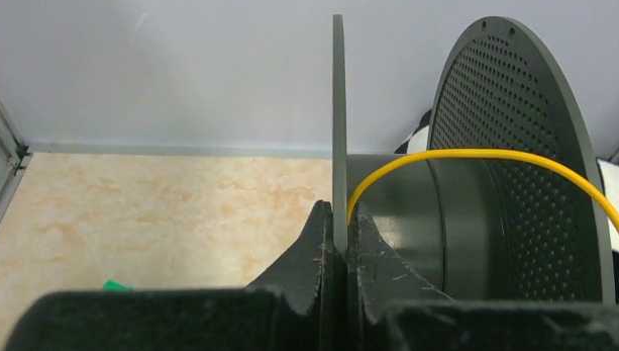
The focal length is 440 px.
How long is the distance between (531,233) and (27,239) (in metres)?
0.726

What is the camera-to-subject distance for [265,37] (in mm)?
666

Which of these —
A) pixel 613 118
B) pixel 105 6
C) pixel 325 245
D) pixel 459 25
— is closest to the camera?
pixel 325 245

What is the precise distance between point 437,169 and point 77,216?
2.193 feet

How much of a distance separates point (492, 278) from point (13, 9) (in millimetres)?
703

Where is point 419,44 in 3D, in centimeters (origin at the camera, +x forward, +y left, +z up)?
(68.7, -17.9, 21.3)

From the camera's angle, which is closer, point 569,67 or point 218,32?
point 218,32

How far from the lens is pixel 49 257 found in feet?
2.164

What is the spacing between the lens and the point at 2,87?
709 mm

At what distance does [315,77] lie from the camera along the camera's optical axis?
73.0 centimetres

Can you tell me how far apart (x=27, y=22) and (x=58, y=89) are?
4.70 inches

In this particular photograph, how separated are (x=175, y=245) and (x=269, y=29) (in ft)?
1.172

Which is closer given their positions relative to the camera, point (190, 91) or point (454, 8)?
point (454, 8)

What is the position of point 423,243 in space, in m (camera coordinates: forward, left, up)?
(0.170, -0.045, -0.026)

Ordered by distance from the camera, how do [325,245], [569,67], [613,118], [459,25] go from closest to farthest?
[325,245], [459,25], [569,67], [613,118]

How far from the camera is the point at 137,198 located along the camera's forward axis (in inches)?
28.95

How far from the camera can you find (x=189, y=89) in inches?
28.92

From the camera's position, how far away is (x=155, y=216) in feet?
2.356

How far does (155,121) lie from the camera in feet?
2.578

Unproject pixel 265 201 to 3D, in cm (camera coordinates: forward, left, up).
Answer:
(75.6, 7.4, -4.4)

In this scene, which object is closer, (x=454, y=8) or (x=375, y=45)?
(x=454, y=8)

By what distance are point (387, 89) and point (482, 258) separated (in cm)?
62.6

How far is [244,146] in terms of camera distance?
83.1 cm
